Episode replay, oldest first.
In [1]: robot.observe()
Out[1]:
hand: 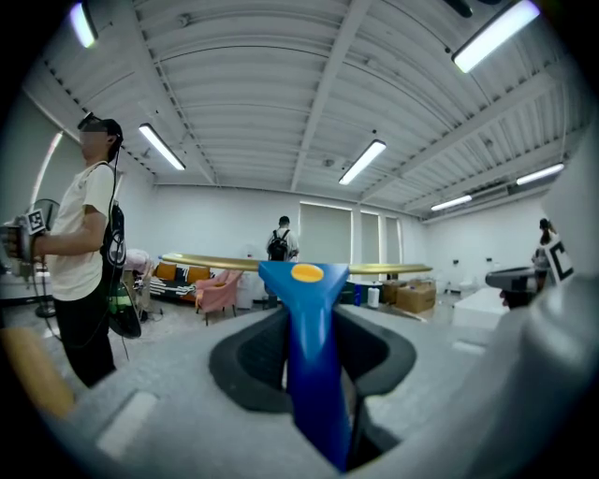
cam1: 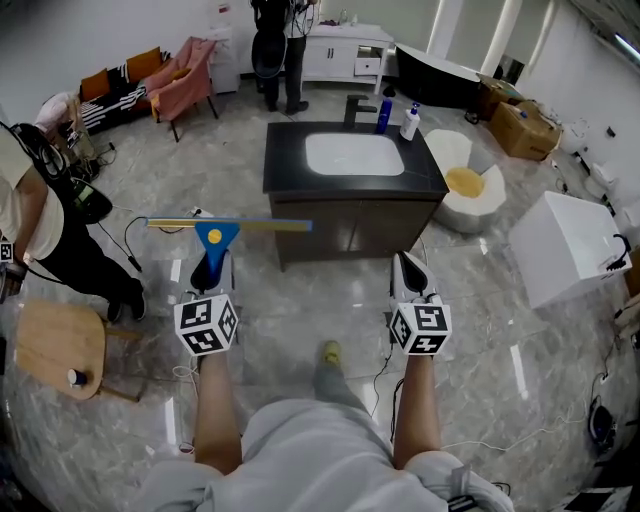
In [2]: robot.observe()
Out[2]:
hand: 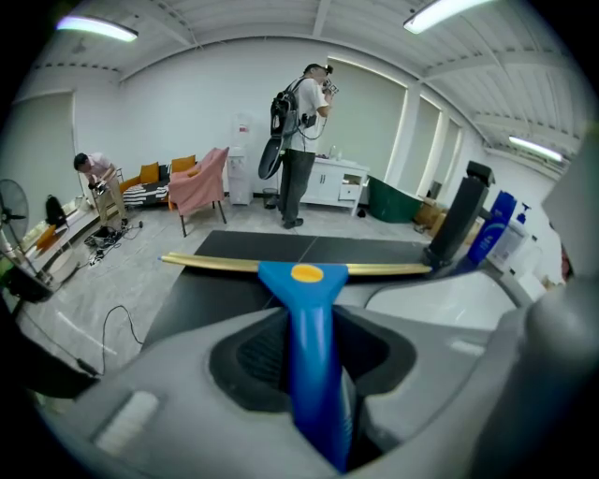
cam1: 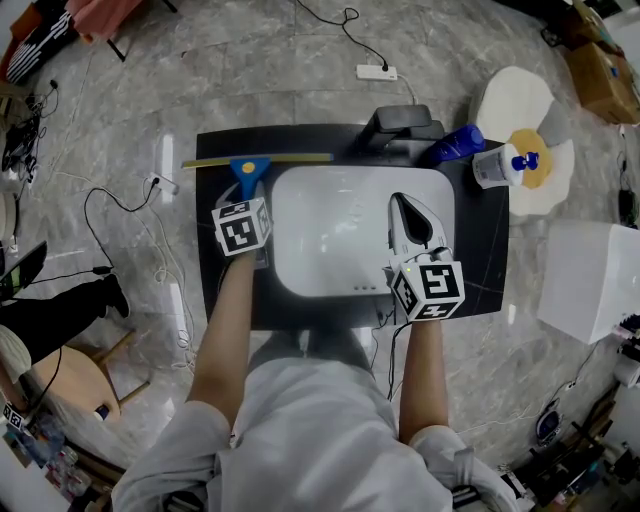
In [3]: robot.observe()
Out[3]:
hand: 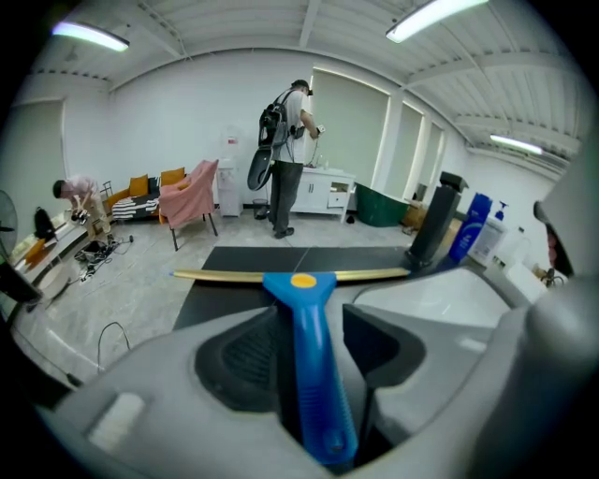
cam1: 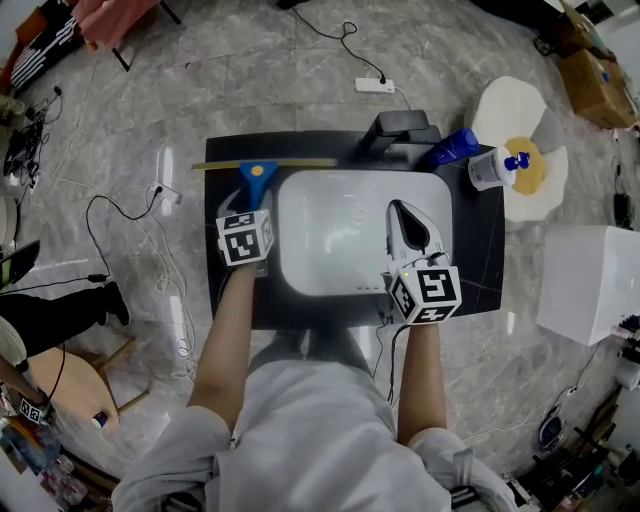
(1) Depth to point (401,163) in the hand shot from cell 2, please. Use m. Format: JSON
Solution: {"answer_m": 2.14}
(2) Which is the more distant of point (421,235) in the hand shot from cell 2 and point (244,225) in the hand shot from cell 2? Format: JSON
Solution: {"answer": "point (421,235) in the hand shot from cell 2"}
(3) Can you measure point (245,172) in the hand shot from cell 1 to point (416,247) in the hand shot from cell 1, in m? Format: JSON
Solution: {"answer_m": 5.40}
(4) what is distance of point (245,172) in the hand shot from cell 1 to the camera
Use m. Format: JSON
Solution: {"answer_m": 2.69}
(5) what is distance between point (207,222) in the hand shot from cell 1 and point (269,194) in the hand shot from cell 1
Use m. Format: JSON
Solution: {"answer_m": 1.57}
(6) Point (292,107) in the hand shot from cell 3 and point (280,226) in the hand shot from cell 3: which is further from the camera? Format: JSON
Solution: {"answer": "point (280,226) in the hand shot from cell 3"}
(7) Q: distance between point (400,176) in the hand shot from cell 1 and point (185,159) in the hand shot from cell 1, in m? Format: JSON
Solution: {"answer_m": 4.06}
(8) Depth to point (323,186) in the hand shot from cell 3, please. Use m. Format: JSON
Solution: {"answer_m": 1.90}
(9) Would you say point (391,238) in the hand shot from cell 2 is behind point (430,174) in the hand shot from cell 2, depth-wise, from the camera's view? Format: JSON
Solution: {"answer": false}
